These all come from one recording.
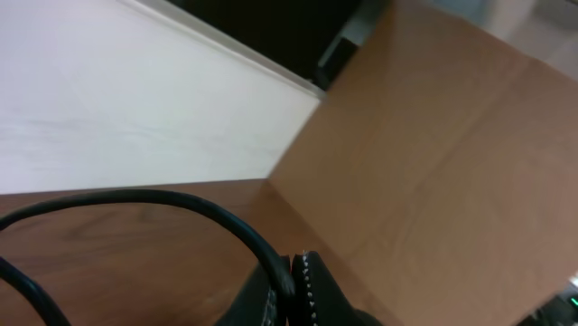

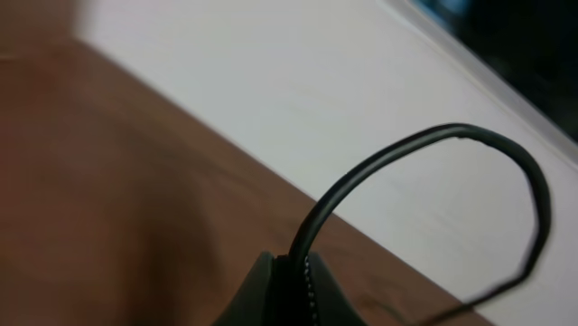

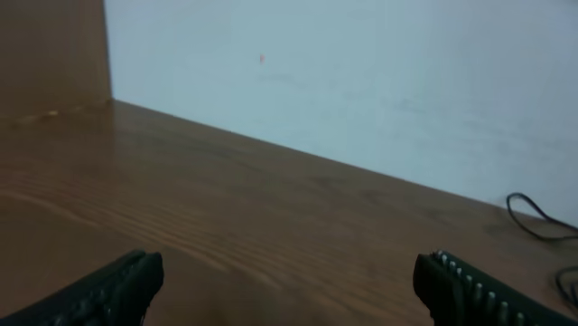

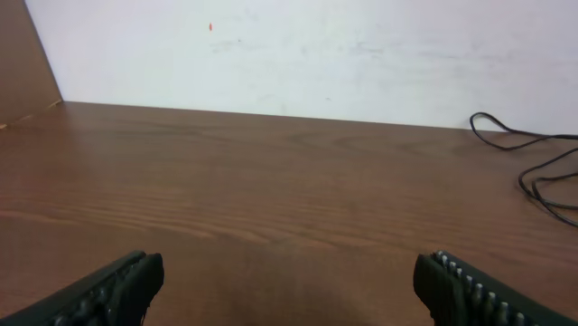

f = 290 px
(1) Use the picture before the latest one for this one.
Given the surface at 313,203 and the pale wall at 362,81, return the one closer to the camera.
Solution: the surface at 313,203
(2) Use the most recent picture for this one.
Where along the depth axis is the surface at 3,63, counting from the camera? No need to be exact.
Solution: approx. 53 centimeters
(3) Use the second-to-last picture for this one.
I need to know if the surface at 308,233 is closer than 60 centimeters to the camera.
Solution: yes
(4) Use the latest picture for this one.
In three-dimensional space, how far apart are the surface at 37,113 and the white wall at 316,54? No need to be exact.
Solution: approx. 58 centimeters
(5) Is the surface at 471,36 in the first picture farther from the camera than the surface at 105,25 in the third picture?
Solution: yes
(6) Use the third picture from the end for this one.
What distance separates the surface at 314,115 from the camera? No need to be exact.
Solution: approx. 52 centimeters
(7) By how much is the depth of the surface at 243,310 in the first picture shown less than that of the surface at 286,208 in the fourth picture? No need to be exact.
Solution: 31 centimeters
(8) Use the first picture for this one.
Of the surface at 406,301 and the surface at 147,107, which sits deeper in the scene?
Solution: the surface at 406,301
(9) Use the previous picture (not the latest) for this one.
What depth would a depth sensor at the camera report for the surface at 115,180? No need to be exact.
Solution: approx. 42 centimeters
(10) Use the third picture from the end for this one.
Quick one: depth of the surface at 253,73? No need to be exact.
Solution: approx. 50 centimeters
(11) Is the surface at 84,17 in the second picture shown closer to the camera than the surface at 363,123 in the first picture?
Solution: yes
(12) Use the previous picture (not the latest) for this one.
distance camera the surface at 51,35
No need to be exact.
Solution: approx. 53 centimeters
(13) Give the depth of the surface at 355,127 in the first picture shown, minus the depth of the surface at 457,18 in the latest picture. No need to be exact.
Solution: 44 centimeters
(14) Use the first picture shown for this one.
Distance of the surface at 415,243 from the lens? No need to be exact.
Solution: approx. 86 centimeters
